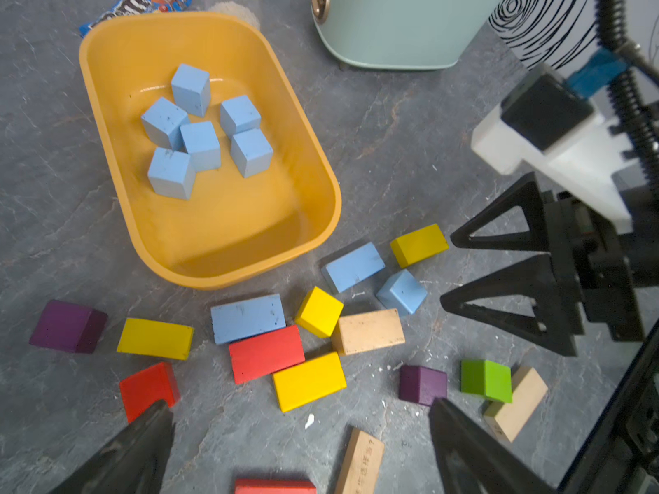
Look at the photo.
In a NumPy image array indexed as img[row, col] with row 0 at the top, is the row index of the red block at (268, 352) larger than that of the blue block at (361, 263)? -> Yes
Would a gripper nudging the yellow tray at (208, 241) straight to the image's vertical midline push it left or right? -> Right
Name the side of the light-blue block at (243, 320) where the blue block at (361, 263) is, left or right. -> Right
To spot the yellow tray at (208, 241) near the beginning of an edge-to-edge sweep of the photo, should the sweep begin at the left or right edge? -> Left
